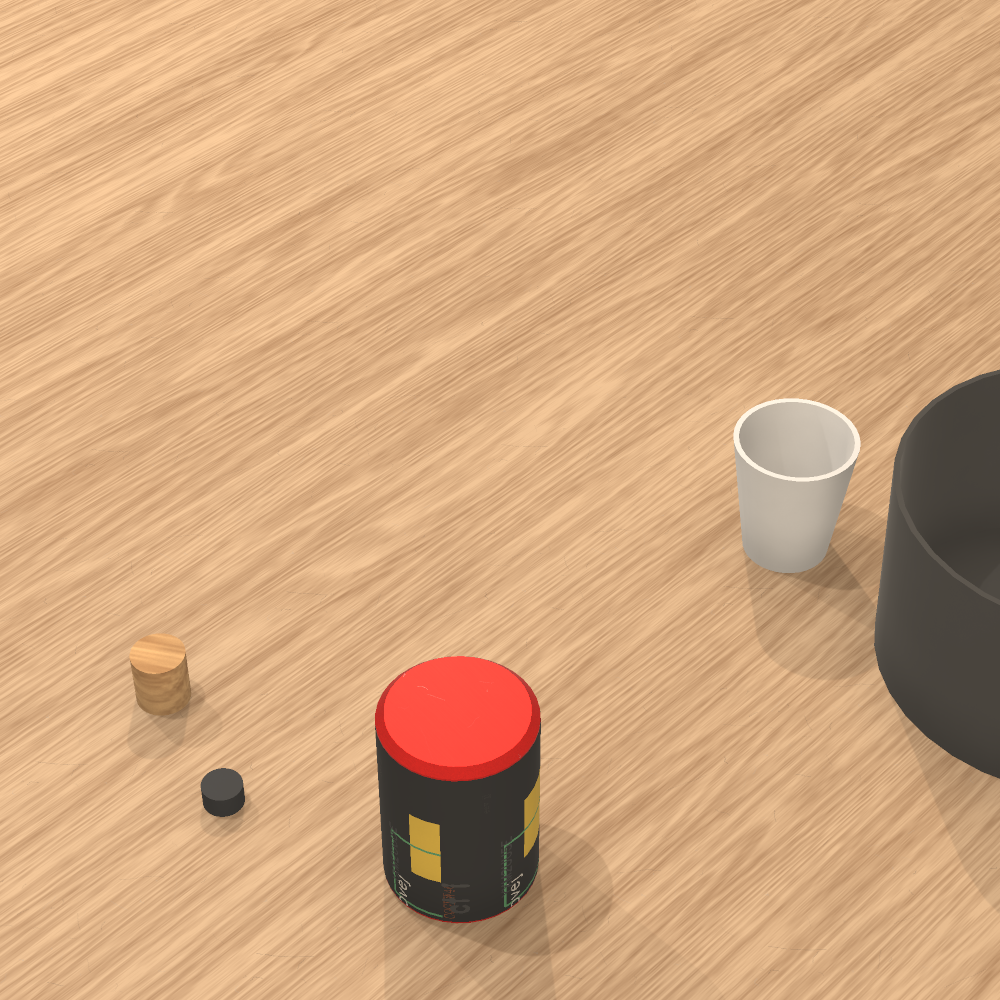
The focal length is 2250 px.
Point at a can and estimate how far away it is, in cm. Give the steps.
Location: (459, 787)
Endpoints: (458, 656), (458, 922)
Span in pixels = 922 - 656 = 266 px
Actual span ≈ 12.6 cm
Distance from the camera = focal length × actual span / span in pixels = 2250 × 12.6 / 266 = 106.6 cm
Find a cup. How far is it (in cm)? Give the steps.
Location: (787, 505)
Endpoints: (756, 563), (809, 400)
Span in pixels = √((809 - 756)² + (563 - 400)²) = 171 px
Actual span ≈ 9.3 cm
Distance from the camera = focal length × actual span / span in pixels = 2250 × 9.3 / 171 = 122.4 cm
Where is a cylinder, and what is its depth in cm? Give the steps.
Location: (160, 674)
Endpoints: (154, 634), (166, 714)
Span in pixels = √((166 - 154)² + (714 - 634)²) = 81 px
Actual span ≈ 4.1 cm
Distance from the camera = focal length × actual span / span in pixels = 2250 × 4.1 / 81 = 113.9 cm
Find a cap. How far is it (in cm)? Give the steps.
Location: (222, 792)
Endpoints: (220, 768), (225, 816)
Span in pixels = √((225 - 220)² + (816 - 768)²) = 48 px
Actual span ≈ 2.4 cm
Distance from the camera = focal length × actual span / span in pixels = 2250 × 2.4 / 48 = 112.5 cm
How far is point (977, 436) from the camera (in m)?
1.192
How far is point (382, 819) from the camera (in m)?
1.037
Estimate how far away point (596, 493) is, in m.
1.271
